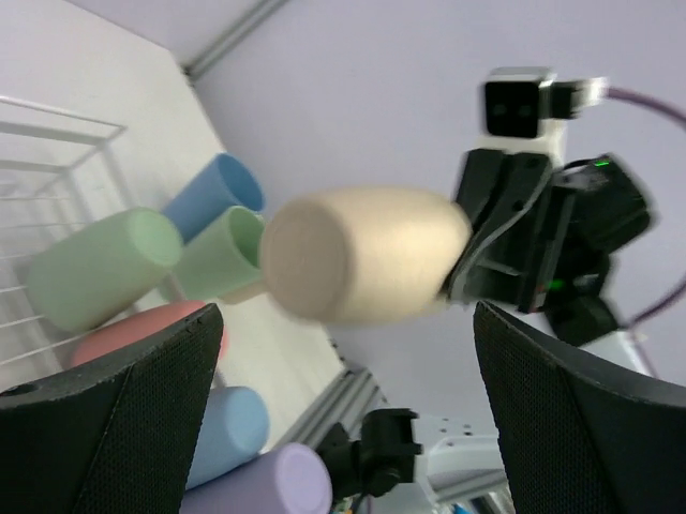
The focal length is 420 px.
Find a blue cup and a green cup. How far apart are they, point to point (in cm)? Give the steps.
Blue cup: pixel (196, 198), depth ≈ 50.0 cm
Green cup: pixel (218, 265), depth ≈ 45.0 cm
Offset in the image plane ≈ 8.9 cm
Depth offset = 50.0 - 45.0 = 5.0 cm
Straight-line distance = √(offset in the image plane² + depth offset²) = √(8.9² + 5.0²) = 10.2 cm
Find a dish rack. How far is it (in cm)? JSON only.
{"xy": [62, 181], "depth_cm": 45.2}
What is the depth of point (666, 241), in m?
0.672
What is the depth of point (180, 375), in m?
0.116
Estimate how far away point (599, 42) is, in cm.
66.4
